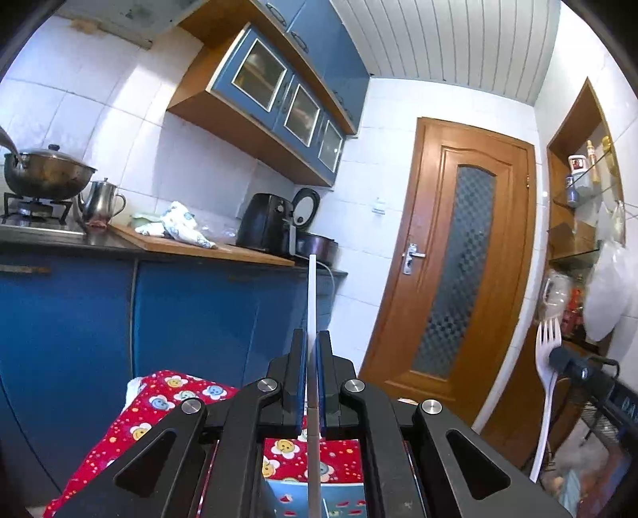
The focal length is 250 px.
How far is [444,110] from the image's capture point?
1.265 m

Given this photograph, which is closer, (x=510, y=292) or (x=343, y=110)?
(x=510, y=292)

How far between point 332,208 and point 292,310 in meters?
0.814

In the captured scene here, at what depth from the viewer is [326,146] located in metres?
1.365

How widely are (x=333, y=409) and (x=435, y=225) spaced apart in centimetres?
144.1

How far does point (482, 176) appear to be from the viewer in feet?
3.822

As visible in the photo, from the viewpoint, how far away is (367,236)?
1.498 m

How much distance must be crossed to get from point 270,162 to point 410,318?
1221 mm

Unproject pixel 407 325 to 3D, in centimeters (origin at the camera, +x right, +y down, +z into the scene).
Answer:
(54.5, 30.5, 134.2)

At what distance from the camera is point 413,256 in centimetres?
134.1

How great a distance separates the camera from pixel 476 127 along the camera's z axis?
116.3 cm

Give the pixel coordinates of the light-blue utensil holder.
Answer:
[345,497]

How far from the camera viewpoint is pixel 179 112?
2.513ft

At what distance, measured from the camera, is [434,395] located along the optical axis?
4.063ft

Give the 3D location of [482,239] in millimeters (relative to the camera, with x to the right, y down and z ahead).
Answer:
(980, -194, 1180)

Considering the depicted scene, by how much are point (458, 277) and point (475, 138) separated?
92.9 cm

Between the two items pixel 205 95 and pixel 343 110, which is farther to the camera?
pixel 343 110

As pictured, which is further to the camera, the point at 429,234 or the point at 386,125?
the point at 386,125

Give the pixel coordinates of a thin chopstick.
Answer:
(312, 303)
